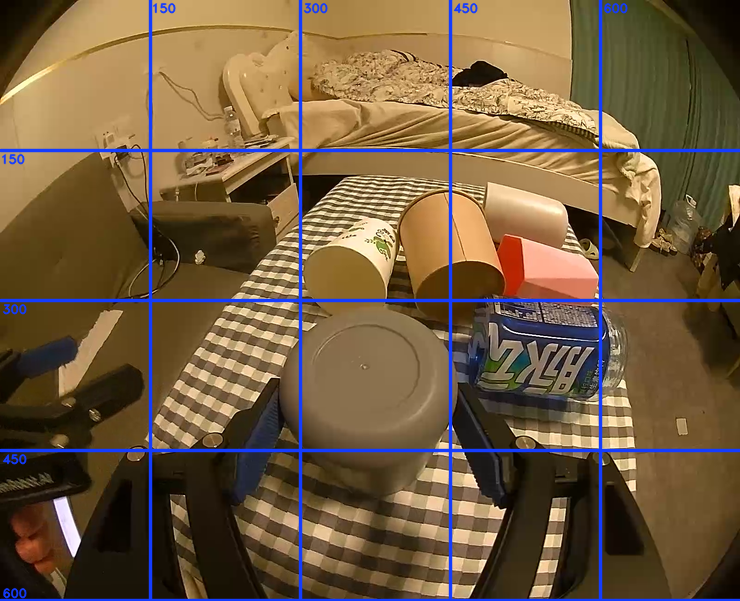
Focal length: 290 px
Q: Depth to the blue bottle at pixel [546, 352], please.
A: 14.2 centimeters
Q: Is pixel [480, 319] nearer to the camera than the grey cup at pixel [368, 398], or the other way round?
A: the grey cup at pixel [368, 398]
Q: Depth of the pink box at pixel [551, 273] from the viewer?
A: 19.8 centimeters
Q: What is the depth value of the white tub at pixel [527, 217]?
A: 26.1 centimeters
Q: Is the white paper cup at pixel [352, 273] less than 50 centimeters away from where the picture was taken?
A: yes
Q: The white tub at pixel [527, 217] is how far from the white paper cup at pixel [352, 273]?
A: 20.2 centimeters
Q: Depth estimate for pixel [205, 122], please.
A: 93.7 centimeters
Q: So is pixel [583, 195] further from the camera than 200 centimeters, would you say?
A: no
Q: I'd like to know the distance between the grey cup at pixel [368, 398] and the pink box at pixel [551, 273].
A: 19.1 centimeters
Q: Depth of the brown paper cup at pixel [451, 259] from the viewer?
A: 18.9 centimeters
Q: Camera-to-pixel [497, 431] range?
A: 8.1 centimeters
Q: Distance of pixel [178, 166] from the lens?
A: 89.0 centimeters
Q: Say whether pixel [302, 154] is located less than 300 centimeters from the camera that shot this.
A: yes
